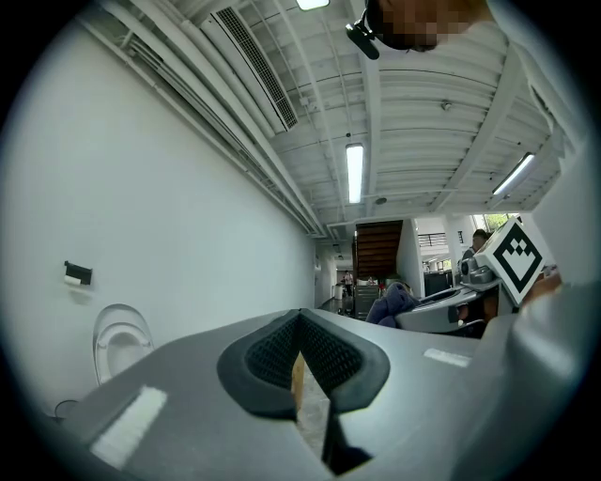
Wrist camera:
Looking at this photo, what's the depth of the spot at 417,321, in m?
About 0.12 m
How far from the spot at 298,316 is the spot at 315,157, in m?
About 2.14 m
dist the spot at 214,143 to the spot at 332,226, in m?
About 3.02 m
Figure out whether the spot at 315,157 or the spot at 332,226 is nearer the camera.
The spot at 315,157
